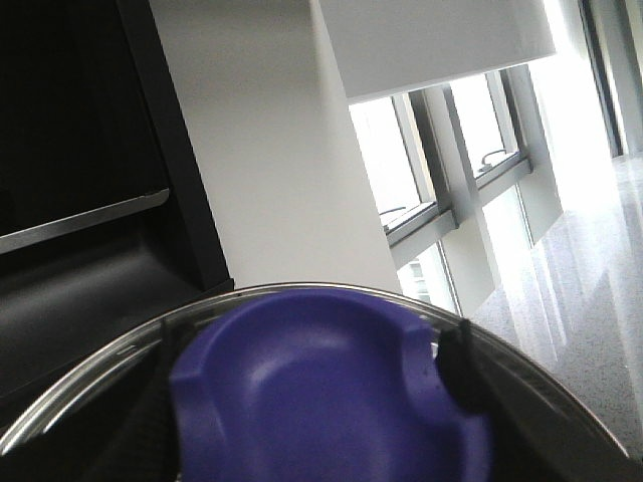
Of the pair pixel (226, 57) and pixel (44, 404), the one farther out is pixel (226, 57).
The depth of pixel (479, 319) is 101.7 cm.
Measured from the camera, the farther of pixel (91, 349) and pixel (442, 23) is pixel (442, 23).
